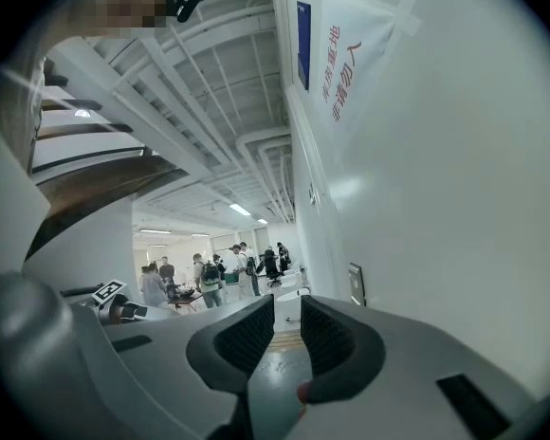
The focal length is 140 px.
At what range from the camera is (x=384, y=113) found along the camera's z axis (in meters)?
0.127

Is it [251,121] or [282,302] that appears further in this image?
[282,302]

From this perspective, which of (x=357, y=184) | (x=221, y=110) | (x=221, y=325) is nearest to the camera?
(x=221, y=325)

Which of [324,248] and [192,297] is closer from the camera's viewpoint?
[324,248]

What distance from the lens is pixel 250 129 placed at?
1532mm

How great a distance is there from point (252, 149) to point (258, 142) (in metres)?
0.133

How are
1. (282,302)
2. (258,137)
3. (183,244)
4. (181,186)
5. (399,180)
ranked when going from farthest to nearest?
1. (183,244)
2. (282,302)
3. (181,186)
4. (258,137)
5. (399,180)

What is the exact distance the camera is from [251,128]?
1.520 m

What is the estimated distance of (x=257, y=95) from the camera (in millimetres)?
1100

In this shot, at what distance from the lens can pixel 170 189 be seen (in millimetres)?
1972

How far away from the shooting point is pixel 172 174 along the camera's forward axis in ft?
5.938

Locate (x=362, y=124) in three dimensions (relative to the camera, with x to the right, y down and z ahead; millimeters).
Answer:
(138, -156, 182)

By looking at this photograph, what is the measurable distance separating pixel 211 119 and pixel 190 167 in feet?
2.187

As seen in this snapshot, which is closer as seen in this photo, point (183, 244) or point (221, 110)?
point (221, 110)

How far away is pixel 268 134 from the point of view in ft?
3.989

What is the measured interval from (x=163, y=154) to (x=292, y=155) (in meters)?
1.399

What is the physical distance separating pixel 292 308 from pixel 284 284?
137.8cm

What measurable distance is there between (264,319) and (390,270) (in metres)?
0.221

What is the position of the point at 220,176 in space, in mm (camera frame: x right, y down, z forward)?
(-782, -616, 1959)

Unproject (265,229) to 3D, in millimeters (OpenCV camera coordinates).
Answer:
(-334, 333, 4765)

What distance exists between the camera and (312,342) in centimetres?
7.8

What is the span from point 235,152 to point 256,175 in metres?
0.471

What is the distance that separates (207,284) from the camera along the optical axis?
2.606 metres
